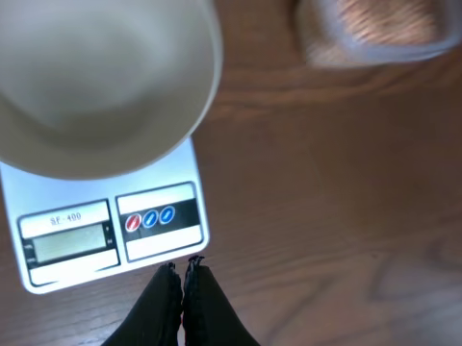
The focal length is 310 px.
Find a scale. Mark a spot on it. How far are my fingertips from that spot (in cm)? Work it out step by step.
Where the fingertips would meet: pixel (182, 283), depth: about 9.5 cm
Scale: pixel (96, 229), depth: about 24.5 cm
Ahead = object depth - fingertip depth = 24.5 - 9.5 = 15.0 cm
Right of the fingertips: about -6.8 cm
Down from the fingertips: about 1.0 cm
Total distance = sqrt(ahead^2 + right^2 + down^2) = sqrt(15.0^2 + (-6.8)^2 + 1.0^2) = 16.5 cm
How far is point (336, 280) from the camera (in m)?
0.318
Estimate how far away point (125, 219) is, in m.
0.251
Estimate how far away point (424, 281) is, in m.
0.348
